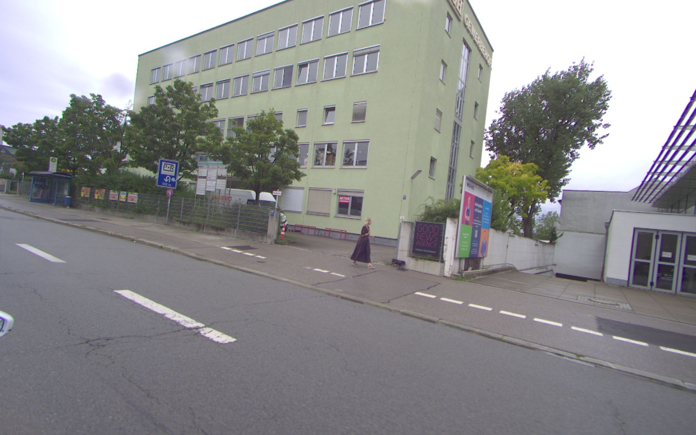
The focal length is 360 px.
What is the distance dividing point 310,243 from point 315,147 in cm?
1091

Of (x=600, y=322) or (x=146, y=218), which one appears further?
(x=146, y=218)

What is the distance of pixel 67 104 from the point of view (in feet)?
85.4

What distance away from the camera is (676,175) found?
2321cm

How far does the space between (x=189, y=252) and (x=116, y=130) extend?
2050 centimetres

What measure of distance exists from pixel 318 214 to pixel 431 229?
51.3 feet

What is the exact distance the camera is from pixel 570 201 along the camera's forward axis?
1617 inches

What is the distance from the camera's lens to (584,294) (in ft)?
38.6

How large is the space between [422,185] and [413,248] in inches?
474

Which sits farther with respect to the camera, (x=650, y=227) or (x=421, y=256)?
(x=650, y=227)

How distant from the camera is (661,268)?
15.7m

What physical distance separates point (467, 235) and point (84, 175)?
2897cm

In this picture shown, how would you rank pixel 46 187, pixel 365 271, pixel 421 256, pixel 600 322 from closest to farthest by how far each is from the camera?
pixel 600 322 → pixel 365 271 → pixel 421 256 → pixel 46 187

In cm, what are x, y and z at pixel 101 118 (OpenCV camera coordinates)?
(-1919, -810, 2766)

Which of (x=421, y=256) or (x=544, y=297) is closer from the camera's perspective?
(x=544, y=297)

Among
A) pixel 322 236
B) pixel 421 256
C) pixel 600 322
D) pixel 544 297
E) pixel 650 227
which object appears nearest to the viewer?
pixel 600 322

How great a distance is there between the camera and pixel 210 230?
19322 mm

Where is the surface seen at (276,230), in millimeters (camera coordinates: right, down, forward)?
(-3459, 119, 16823)

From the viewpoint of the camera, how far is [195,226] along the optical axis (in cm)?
2004

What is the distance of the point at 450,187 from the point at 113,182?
25293 millimetres

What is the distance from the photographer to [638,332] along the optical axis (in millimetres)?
7438

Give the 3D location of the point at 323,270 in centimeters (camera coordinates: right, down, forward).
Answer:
(-83, 134, 1144)

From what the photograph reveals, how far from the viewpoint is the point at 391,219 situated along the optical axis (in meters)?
23.5
